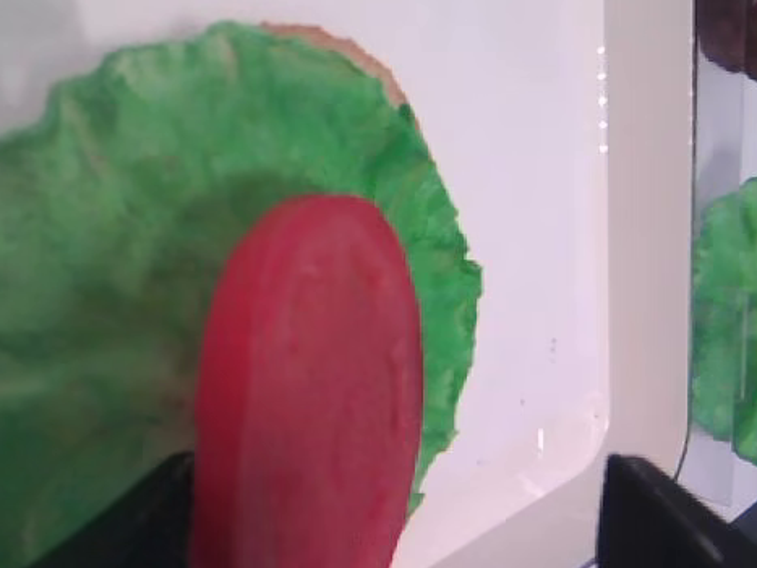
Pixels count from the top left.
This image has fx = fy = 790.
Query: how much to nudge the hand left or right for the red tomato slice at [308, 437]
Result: left 1.5 cm
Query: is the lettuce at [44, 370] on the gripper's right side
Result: no
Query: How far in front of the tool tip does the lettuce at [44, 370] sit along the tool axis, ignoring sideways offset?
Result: 1.3 cm
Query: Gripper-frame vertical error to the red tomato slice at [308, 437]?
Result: up 1.0 cm
